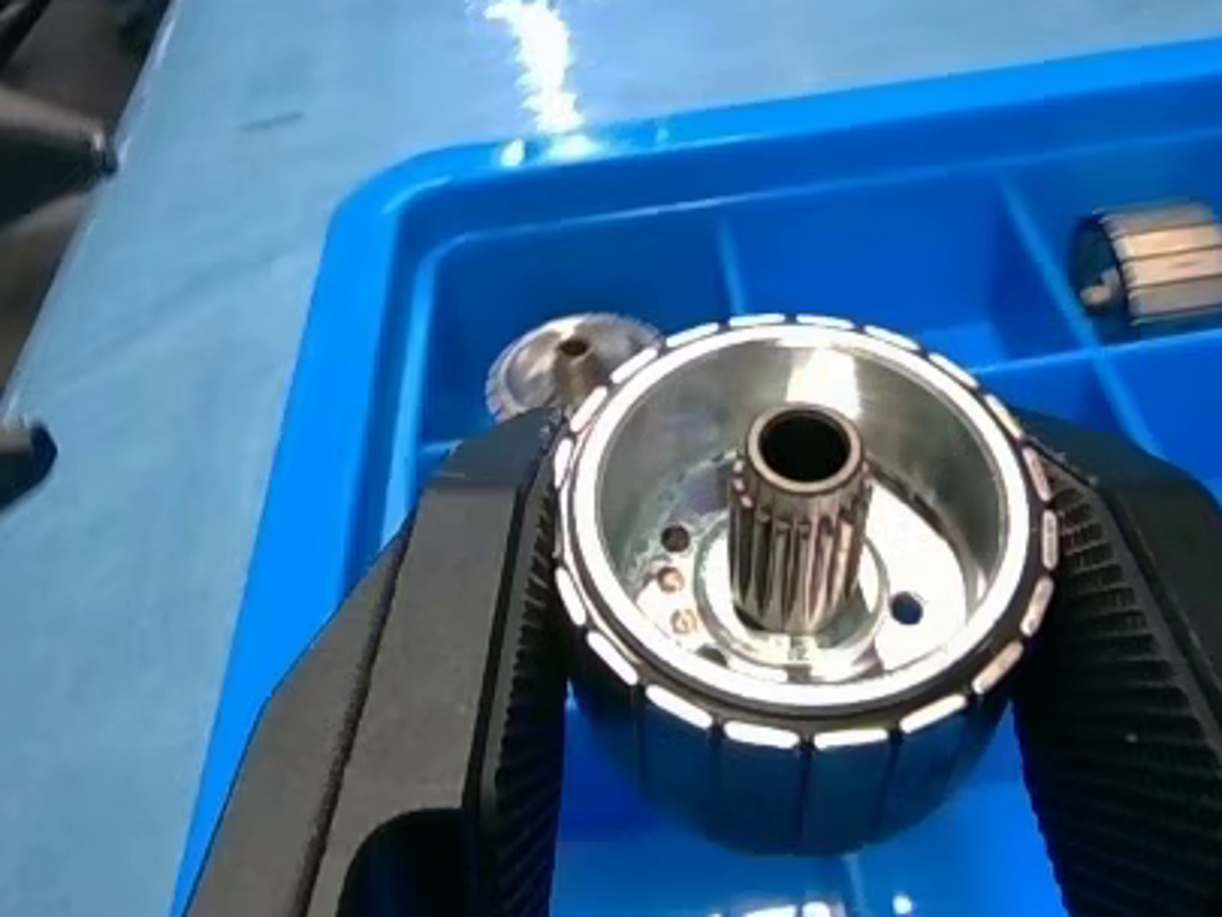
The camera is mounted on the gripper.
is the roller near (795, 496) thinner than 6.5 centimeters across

Yes

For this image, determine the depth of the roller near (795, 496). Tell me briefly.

Maybe 7.6 centimeters.

